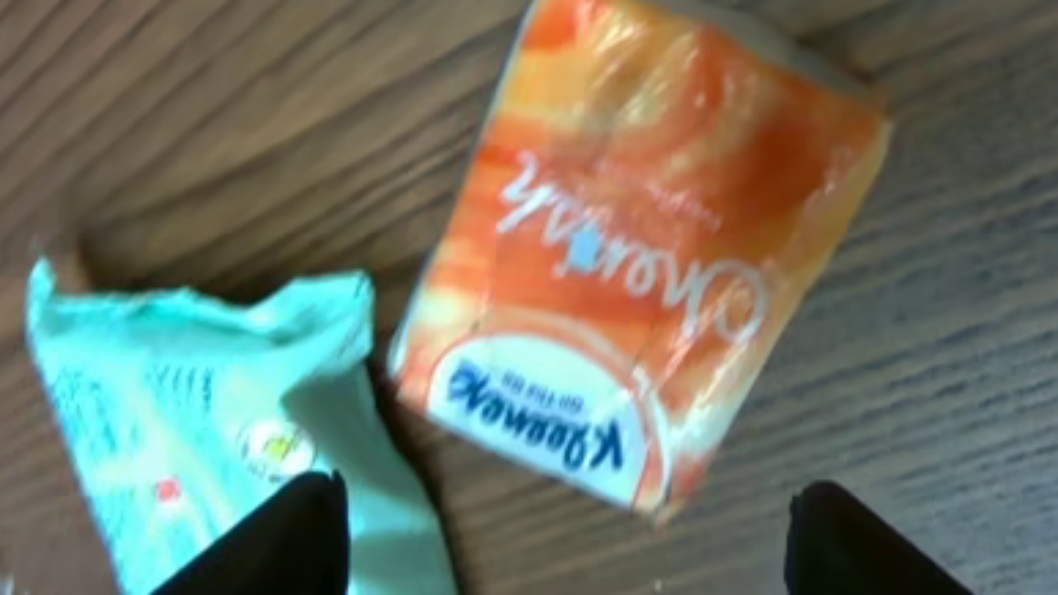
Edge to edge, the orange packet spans 50 millimetres.
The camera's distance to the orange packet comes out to 123 millimetres.
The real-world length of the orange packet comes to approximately 75 millimetres.
